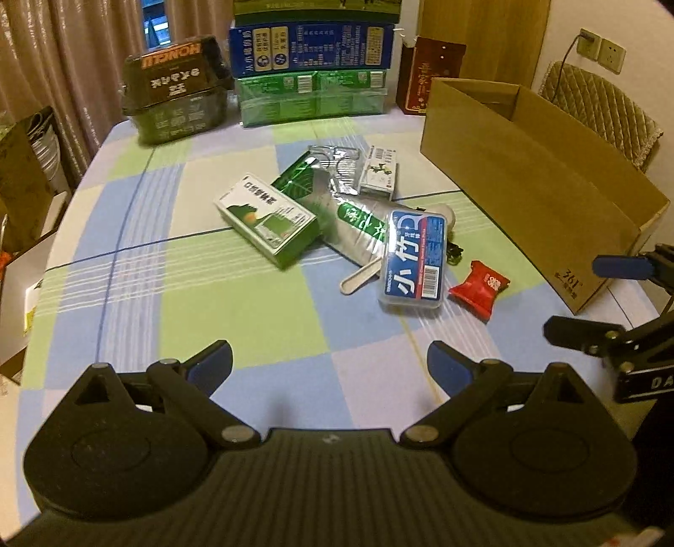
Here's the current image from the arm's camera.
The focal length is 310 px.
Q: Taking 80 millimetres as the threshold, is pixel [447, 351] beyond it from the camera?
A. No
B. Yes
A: B
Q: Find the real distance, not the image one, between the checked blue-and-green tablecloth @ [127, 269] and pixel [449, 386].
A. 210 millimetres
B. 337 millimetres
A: B
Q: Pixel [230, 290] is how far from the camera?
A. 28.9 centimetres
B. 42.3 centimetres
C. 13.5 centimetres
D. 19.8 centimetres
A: A
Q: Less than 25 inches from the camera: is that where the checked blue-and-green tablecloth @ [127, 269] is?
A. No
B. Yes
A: B
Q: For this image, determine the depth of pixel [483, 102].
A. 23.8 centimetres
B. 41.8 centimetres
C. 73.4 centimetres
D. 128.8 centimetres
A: B
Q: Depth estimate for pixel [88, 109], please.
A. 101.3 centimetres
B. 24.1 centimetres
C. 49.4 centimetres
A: A
